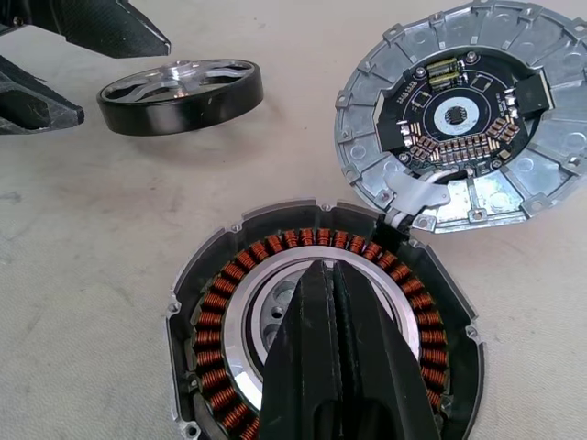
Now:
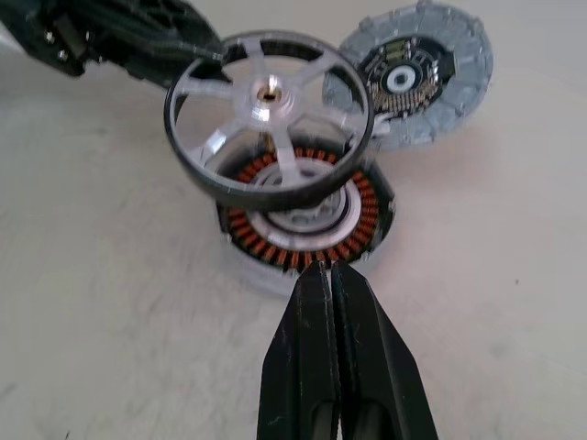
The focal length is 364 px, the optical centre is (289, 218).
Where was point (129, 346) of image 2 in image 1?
out of view
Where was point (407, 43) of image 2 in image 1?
[460, 61]
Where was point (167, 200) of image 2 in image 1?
[93, 321]
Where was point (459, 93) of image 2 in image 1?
[563, 139]
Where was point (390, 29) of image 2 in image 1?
[432, 41]
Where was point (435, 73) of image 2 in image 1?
[511, 107]
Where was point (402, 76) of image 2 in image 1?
[457, 111]
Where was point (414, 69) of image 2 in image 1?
[475, 100]
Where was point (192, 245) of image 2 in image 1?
[131, 411]
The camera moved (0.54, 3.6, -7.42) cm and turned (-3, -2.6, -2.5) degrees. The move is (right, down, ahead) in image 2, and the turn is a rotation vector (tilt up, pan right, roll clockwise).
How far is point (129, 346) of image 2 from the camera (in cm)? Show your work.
In image 1: out of view, so can't triangulate
Estimated depth: about 15.3 cm
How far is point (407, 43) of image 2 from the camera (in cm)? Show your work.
In image 1: (460, 61)
Lens distortion: small
Without the rotation = (460, 61) rotated by (3, 2.6, 2.5) degrees = (493, 42)
Disparity in x = 493 - 407 = 86 px
Pixels from centre = 493 - 289 = 204 px
Depth = (focal length * move right - pixels from centre * move ahead) / disparity = (364 * 0.54 - 204 * (-7.42)) / 86 = (196.56 - (-1513.68)) / 86 = 1710.24 / 86 = 19.9 cm
